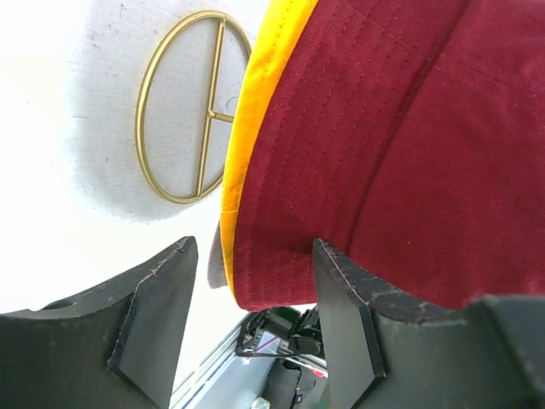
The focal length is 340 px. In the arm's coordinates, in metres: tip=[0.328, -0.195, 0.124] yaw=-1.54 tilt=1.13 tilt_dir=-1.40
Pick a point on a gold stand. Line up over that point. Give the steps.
Gold stand: at (183, 111)
Going straight down, the gripper lands at: (254, 245)
Gap right in the image ≈ 0.085 m (measured parallel to the ground, though from here the point appears left of the landing spot)
Gap up in the image ≈ 0.003 m
Image right, in the arm's axes = (cos(yaw), sin(yaw)) = (cos(-1.54), sin(-1.54)) = (0.031, -1.000)
Image up, in the arm's axes = (-sin(yaw), cos(yaw)) = (1.000, 0.031)
Move = gap right × image right + gap up × image up = 0.085 × (0.031, -1.000) + 0.003 × (1.000, 0.031) = (0.006, -0.085) m
New position = tip + move = (0.328, -0.195) + (0.006, -0.085) = (0.334, -0.280) m
Distance to move = √(0.006² + (-0.085)²) = 0.085 m
Lined up before the move (within 0.02 m)? 0.085 ≥ 0.02, so no
